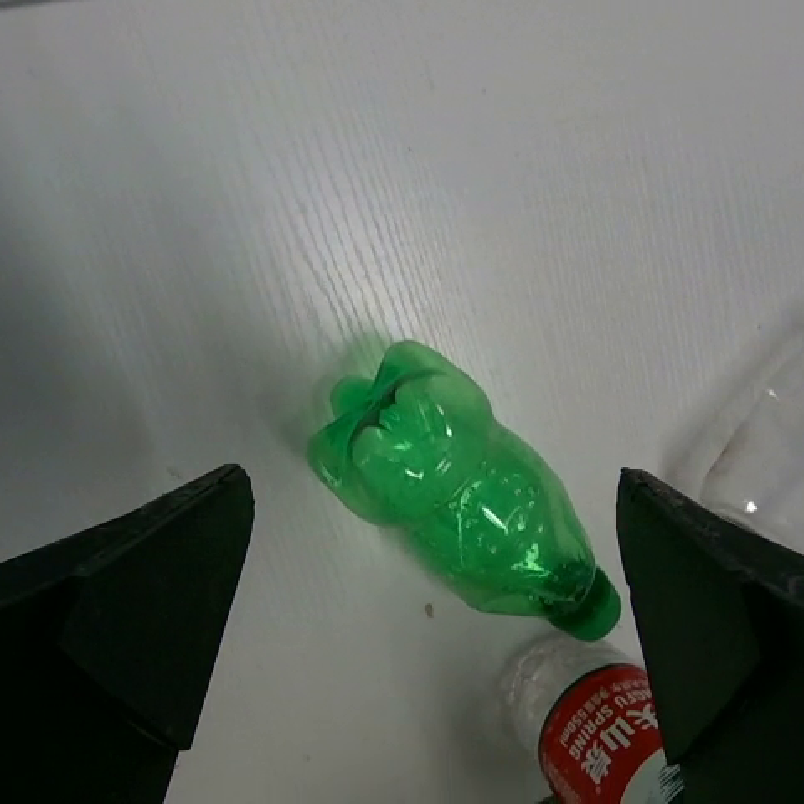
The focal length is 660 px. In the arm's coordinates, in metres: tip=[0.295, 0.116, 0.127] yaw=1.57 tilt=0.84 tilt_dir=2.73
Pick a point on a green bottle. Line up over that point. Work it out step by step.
Green bottle: at (417, 456)
Going straight down, the gripper lands at: (354, 434)
Offset right in the picture ≈ 0.018 m
Offset up in the picture ≈ -0.007 m
Picture right, in the arm's axes = (cos(yaw), sin(yaw)) = (cos(1.57), sin(1.57)) = (0.001, 1.000)
Picture up, in the arm's axes = (-sin(yaw), cos(yaw)) = (-1.000, 0.001)
Move = offset right · picture right + offset up · picture up = 0.018 · (0.001, 1.000) + (-0.007) · (-1.000, 0.001) = (0.007, 0.018) m
Target = tip + move = (0.295, 0.116) + (0.007, 0.018) = (0.302, 0.134) m
Length of the move = √(0.007² + 0.018²) = 0.019 m
Lined up before the move (within 0.02 m)? 0.019 < 0.02, so yes
